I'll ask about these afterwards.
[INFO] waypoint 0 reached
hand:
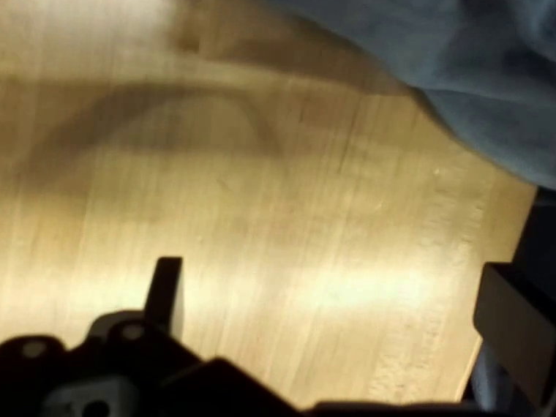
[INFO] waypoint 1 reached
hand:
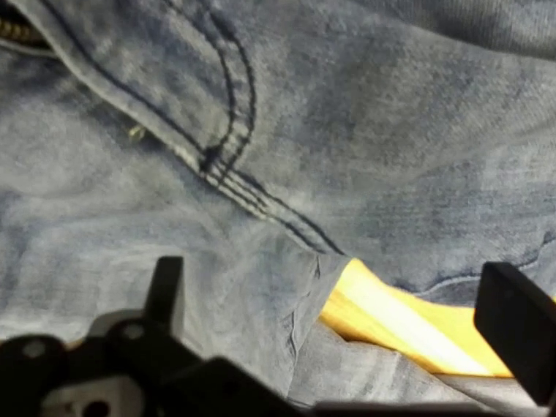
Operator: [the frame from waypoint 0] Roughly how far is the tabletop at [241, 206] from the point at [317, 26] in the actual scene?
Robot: Roughly 6.9 cm.
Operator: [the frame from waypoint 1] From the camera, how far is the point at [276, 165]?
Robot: Roughly 16.9 cm.
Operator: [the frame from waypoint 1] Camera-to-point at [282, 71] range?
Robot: Roughly 16.3 cm.
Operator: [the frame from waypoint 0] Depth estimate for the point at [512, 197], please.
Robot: Roughly 23.5 cm.
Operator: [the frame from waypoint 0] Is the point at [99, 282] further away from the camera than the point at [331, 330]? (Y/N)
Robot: N.
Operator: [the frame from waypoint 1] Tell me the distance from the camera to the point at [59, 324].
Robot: Roughly 25.0 cm.
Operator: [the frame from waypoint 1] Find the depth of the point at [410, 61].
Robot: Roughly 16.4 cm.
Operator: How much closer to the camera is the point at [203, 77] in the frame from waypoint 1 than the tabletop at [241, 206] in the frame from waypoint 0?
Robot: 3.5 cm.
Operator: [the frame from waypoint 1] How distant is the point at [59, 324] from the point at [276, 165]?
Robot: Roughly 14.9 cm.
